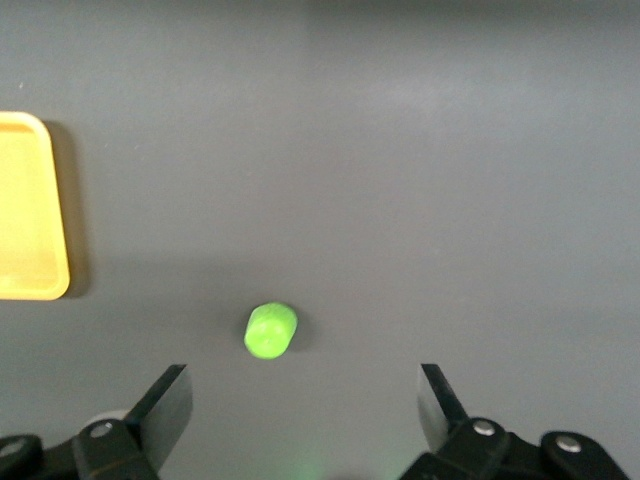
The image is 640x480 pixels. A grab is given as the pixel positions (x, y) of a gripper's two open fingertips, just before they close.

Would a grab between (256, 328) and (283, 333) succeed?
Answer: No

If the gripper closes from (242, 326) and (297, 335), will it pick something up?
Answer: Yes

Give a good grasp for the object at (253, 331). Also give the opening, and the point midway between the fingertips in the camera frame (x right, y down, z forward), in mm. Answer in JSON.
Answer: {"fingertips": [[242, 322], [297, 340]], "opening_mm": 85, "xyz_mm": [-77, 131, 565]}

